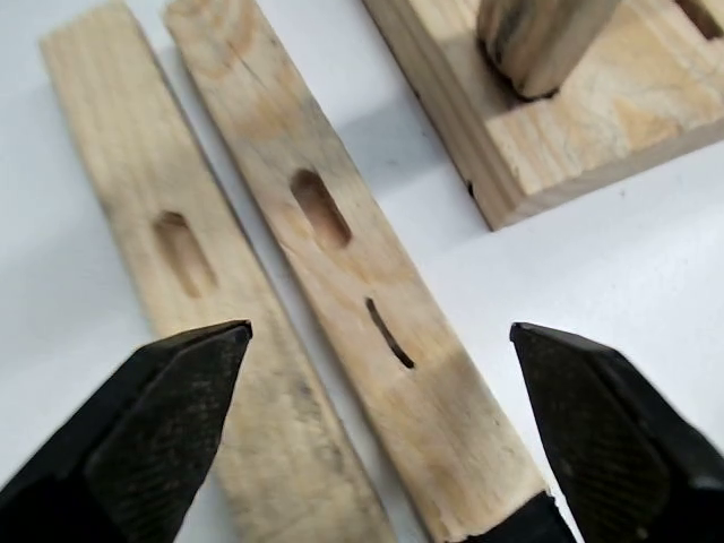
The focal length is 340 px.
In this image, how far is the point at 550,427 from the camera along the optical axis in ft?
0.26

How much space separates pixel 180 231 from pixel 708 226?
20.9 centimetres

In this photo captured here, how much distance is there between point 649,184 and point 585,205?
31mm

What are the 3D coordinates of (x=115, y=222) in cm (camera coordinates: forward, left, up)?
(12.0, 9.0, 2.6)

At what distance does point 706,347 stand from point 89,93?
256 mm

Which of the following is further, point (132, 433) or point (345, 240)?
point (345, 240)

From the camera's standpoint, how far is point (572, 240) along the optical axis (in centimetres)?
13.8

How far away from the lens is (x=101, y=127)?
0.419ft

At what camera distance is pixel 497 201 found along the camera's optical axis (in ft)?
0.42

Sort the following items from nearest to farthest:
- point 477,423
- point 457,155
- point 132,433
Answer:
point 132,433 < point 477,423 < point 457,155

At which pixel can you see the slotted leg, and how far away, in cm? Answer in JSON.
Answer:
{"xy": [350, 272], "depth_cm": 11.3}

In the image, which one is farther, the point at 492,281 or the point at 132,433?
the point at 492,281

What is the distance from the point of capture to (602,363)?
64 millimetres

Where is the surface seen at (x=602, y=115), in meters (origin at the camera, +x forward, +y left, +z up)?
(0.117, -0.079, 0.062)

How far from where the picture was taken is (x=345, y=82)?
0.502 ft

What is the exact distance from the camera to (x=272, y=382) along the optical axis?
10.6cm

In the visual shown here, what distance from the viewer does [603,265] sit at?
0.14 metres

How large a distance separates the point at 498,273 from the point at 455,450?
6.9 centimetres
